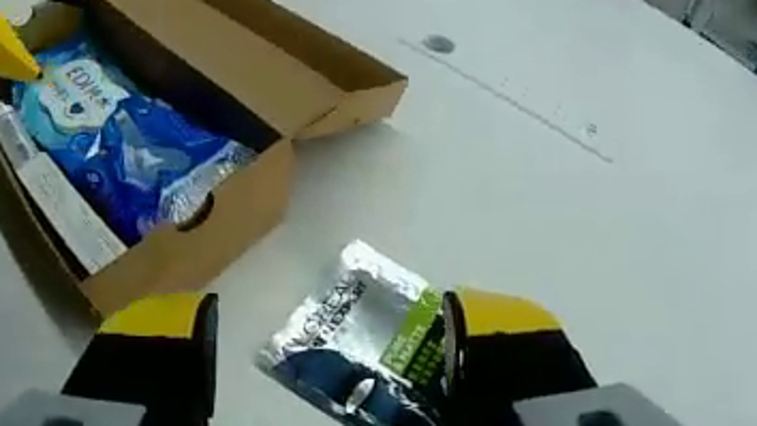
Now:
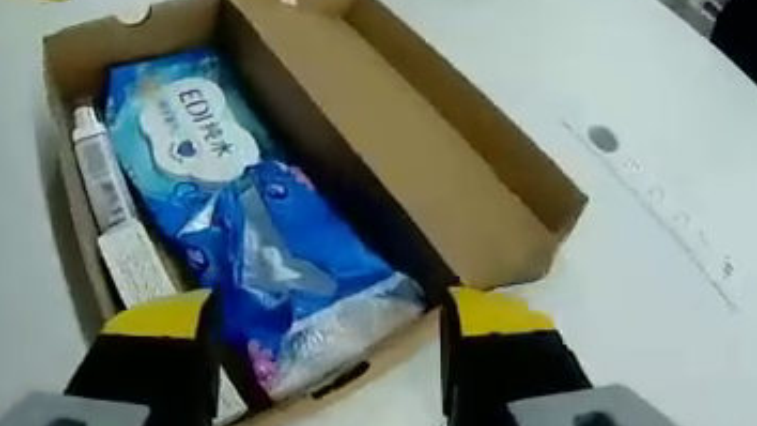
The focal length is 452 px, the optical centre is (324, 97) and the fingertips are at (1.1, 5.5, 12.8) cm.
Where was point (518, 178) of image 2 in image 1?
[342, 75]
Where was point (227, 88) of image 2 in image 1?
[104, 61]
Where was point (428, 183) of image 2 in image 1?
[264, 86]
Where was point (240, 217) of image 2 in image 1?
[119, 137]
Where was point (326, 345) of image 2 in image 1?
[189, 203]
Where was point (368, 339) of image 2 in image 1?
[214, 183]
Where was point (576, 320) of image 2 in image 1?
[423, 185]
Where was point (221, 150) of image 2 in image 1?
[103, 103]
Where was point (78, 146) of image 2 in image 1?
out of view
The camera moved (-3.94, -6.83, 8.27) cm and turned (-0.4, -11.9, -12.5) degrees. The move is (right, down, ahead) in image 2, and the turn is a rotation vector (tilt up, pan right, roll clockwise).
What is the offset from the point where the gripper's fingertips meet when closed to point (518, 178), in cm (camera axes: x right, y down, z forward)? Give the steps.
Same point in image 1: (342, 75)
Lens distortion: large, but it has little effect on this depth
Without the rotation = (342, 75) rotated by (0.4, 11.9, 12.5) degrees = (442, 86)
Parallax in y = 86 - 178 = -92 px
Pixels from centre = 86 - 97 = -11 px
Depth = (focal length × move down - pixels from centre × move ahead) / parallax = (452 × (-6.83) - (-11) × 8.27) / (-92) = (-3087.16 - (-90.97)) / (-92) = -2996.19 / (-92) = 32.6 cm
Right of the camera ≈ 15.2 cm
Down from the camera ≈ 6.3 cm
From the fingertips = (right, down, depth) - fingertips = (15.2, 6.3, 32.6) - (1.1, 5.5, 12.8) = (14.1, 0.8, 19.8) cm
Would the fingertips close on that exact spot? no
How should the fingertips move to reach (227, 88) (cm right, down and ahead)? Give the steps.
Same point in image 1: (104, 61)
Lens distortion: too large to triangulate
Depth ≈ 36.0 cm
Right of the camera = (x - centre x) × depth / focal length = (227 - 324) × 36.0 / 452 = -7.7 cm
Down from the camera = (y - centre y) × depth / focal length = (88 - 97) × 36.0 / 452 = -0.7 cm
From the fingertips = (right, down, depth) - fingertips = (-7.7, -0.7, 36.0) - (1.1, 5.5, 12.8) = (-8.8, -6.2, 23.2) cm
Would the fingertips close on that exact spot? no
